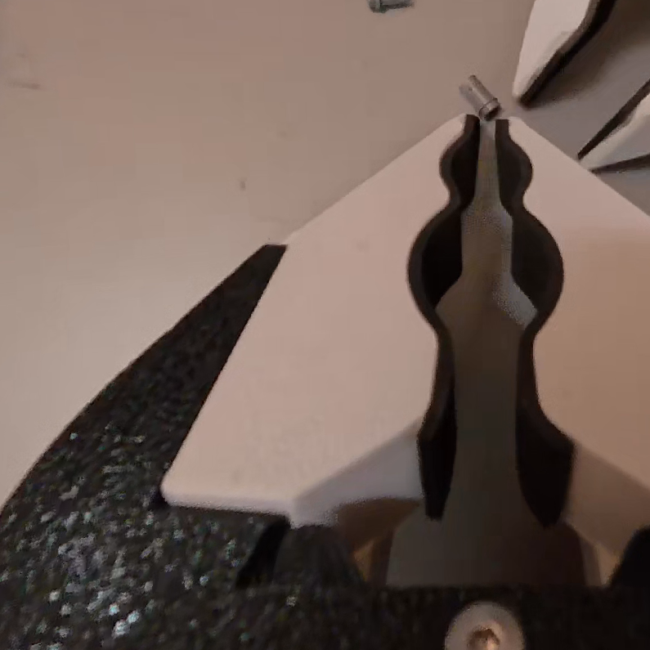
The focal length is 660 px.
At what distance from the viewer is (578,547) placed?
0.455ft

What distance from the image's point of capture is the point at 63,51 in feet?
0.514

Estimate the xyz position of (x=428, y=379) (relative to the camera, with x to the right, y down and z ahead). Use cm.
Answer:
(1.3, 0.6, 7.8)

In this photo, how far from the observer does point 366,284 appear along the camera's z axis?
0.092m

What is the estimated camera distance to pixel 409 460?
73 mm

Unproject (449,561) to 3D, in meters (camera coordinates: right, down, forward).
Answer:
(0.027, 0.046, 0.142)

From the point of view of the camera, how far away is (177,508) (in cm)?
7.4

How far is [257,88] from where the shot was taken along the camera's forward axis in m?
0.151

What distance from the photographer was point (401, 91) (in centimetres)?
14.7

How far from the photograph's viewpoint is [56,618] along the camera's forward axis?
68 millimetres

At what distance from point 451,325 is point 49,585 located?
0.092m

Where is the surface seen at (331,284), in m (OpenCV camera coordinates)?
(0.002, -0.006, 0.093)

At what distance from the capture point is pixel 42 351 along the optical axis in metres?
0.154
